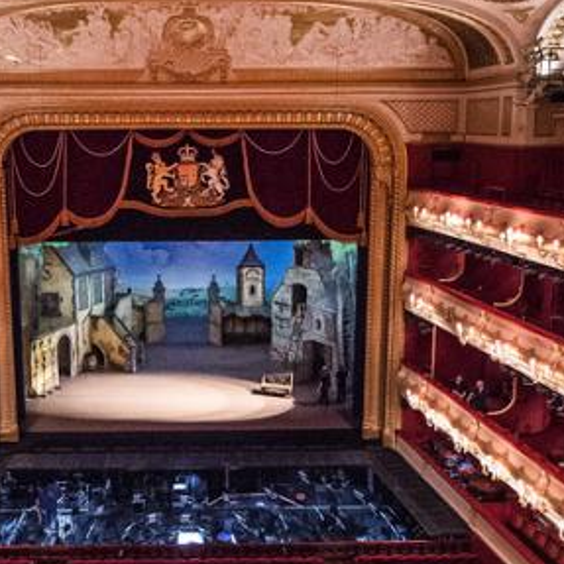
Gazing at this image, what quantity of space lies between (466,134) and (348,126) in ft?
7.76

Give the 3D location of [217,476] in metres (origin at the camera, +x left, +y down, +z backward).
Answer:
(1.32, 3.78, -14.04)

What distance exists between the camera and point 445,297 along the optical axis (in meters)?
13.8

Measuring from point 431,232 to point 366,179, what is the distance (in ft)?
6.00

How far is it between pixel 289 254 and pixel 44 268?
6.74 m

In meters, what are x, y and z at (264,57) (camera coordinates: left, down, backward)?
(0.37, -4.42, -13.61)

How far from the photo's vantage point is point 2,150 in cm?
1375

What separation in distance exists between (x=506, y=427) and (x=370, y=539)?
3.07 metres

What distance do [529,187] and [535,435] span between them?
442 cm

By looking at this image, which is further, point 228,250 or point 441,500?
point 228,250

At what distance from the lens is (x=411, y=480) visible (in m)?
14.5

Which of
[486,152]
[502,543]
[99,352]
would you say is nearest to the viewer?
[502,543]

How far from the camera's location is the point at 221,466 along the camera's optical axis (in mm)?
14208

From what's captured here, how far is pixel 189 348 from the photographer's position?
20.1 meters

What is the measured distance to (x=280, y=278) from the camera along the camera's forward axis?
780 inches

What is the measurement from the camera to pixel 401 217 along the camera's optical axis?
49.5ft

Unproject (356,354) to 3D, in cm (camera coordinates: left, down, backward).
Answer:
(-156, 155, -1587)

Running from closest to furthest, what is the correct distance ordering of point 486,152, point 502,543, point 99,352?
1. point 502,543
2. point 486,152
3. point 99,352

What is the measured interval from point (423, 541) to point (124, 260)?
10.8 m

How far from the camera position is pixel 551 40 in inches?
483

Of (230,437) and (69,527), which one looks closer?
(69,527)

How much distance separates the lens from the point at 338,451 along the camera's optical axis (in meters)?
15.4
